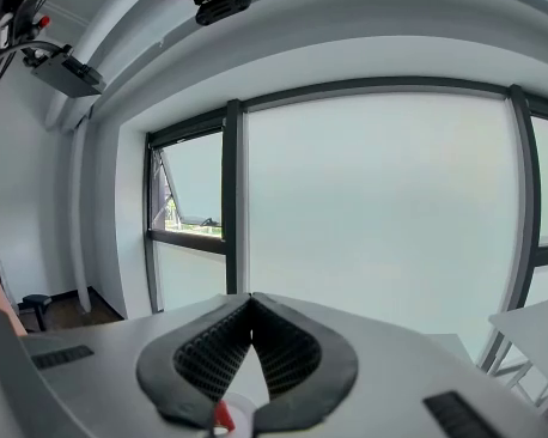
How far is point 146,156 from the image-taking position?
124.1 cm

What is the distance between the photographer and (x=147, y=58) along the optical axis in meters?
0.680

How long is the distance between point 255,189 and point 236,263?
1.454ft

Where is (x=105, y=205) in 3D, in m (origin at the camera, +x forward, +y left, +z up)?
(1.139, 1.400, 0.089)

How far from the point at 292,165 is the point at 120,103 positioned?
1.500 meters

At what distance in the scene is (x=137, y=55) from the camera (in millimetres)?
557

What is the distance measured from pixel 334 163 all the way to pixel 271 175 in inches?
13.50

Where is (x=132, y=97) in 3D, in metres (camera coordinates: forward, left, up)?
(0.919, 1.032, 0.894)

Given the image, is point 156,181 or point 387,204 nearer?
point 387,204

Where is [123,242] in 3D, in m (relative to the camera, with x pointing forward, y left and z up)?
(1.133, 1.160, -0.207)

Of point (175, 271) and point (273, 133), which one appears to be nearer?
point (273, 133)

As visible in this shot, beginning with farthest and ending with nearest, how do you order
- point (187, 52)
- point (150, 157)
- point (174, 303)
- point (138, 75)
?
point (174, 303)
point (150, 157)
point (138, 75)
point (187, 52)

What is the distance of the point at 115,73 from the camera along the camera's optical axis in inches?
24.38

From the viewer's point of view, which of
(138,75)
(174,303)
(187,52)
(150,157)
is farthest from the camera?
(174,303)

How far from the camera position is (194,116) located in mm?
1065

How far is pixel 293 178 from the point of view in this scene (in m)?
0.947

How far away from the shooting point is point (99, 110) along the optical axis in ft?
3.285

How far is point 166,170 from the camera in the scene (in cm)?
138.4

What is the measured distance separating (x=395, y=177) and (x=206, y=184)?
3.993ft

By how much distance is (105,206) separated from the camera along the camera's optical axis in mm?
1141

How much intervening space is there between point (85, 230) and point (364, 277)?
2443 mm

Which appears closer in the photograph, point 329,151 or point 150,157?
point 329,151

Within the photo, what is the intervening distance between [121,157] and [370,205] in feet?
5.545
